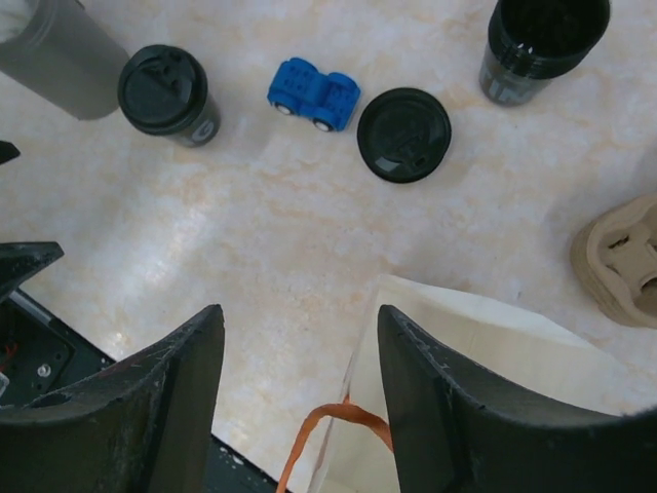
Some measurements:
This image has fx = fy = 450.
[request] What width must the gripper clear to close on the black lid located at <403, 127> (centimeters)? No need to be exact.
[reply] The black lid located at <403, 127>: about 9 centimeters.
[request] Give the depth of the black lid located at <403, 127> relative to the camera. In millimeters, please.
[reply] Somewhere near 453 millimeters.
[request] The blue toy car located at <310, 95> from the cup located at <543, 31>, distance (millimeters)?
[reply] About 234 millimeters apart.
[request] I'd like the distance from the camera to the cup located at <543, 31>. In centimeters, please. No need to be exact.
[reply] It's 42 centimeters away.
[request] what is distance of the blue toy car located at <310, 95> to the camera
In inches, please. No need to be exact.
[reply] I'd say 19 inches.
